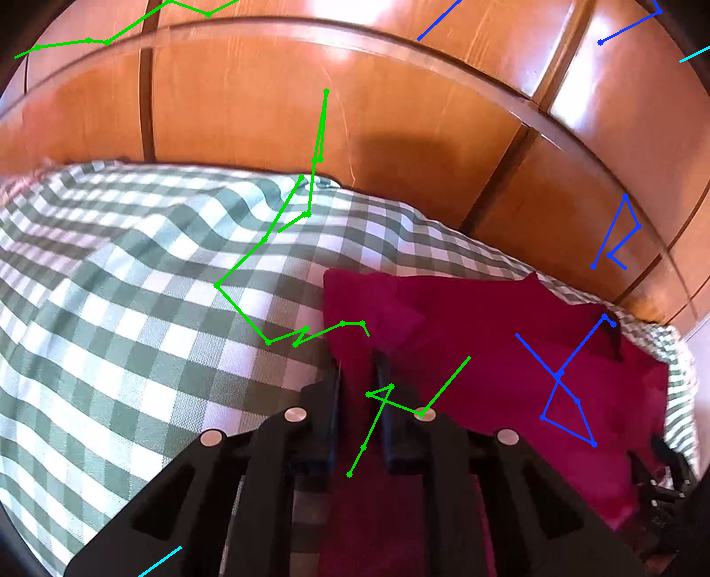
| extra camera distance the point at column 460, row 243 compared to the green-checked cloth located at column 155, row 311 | 128 mm |
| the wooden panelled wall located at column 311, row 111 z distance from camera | 204 mm |
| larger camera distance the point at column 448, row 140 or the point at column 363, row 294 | The point at column 448, row 140 |
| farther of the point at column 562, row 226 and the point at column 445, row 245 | The point at column 562, row 226 |
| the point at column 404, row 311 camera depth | 140 mm |
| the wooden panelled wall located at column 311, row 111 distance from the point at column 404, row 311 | 198 mm |
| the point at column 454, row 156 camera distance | 226 mm |
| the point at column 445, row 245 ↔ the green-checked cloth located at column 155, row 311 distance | 217 mm |
